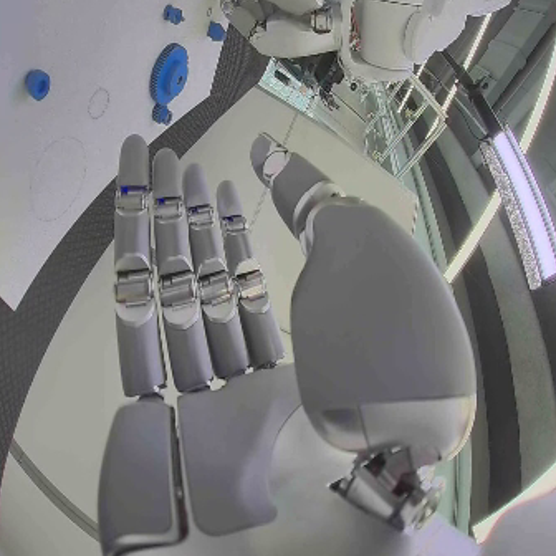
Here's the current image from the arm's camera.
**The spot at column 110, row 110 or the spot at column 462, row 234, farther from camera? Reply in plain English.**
Farther: the spot at column 462, row 234

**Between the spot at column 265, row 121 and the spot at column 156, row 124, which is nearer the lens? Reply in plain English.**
The spot at column 156, row 124 is nearer the lens.

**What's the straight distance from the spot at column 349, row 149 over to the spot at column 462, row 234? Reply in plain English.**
Roughly 166 cm.

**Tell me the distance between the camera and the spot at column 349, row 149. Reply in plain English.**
Roughly 134 cm from the viewpoint.

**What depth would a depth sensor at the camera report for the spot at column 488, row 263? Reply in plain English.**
Around 170 cm.

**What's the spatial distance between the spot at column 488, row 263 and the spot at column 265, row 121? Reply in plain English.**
I'd say 244 cm.

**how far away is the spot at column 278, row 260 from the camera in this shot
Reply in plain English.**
133 cm.

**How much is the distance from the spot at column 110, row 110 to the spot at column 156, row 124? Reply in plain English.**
They're about 11 cm apart.

